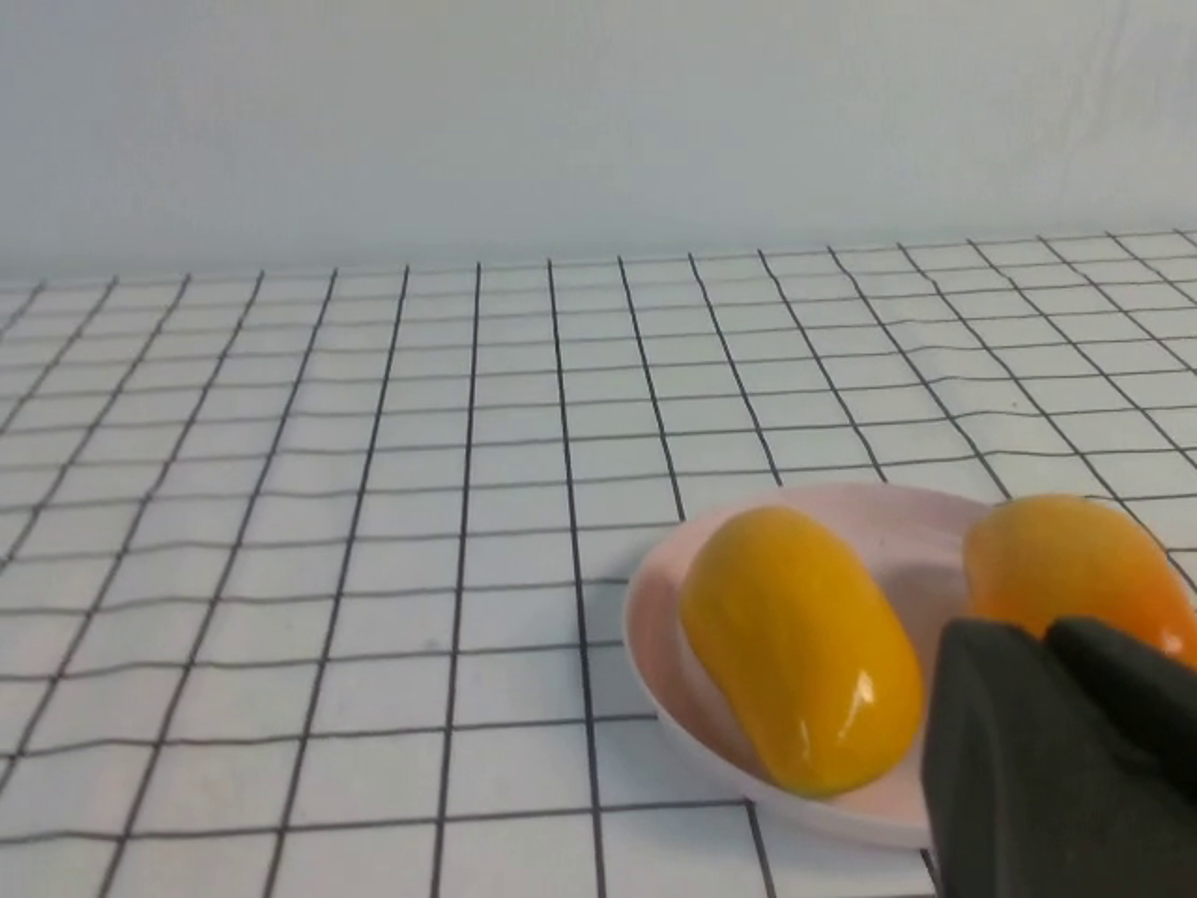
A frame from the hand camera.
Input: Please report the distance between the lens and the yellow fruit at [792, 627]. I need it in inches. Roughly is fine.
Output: About 13 in.
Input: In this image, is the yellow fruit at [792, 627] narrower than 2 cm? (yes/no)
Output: No.
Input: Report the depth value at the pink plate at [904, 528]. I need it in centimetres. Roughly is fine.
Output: About 46 cm.
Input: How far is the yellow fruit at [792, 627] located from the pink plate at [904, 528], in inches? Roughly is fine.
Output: About 6 in.
